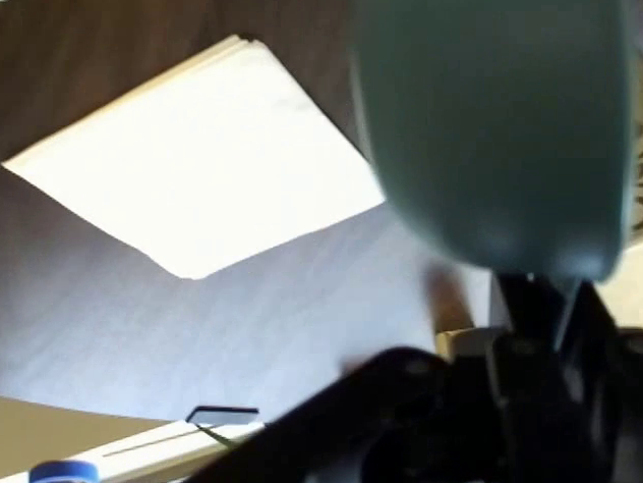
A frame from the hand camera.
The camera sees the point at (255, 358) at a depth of 52 cm.
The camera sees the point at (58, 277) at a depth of 41 cm.
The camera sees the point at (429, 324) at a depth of 51 cm.
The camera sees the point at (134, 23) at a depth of 28 cm.
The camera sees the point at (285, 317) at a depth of 47 cm.
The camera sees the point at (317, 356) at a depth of 53 cm.
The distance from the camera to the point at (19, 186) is 34 cm.
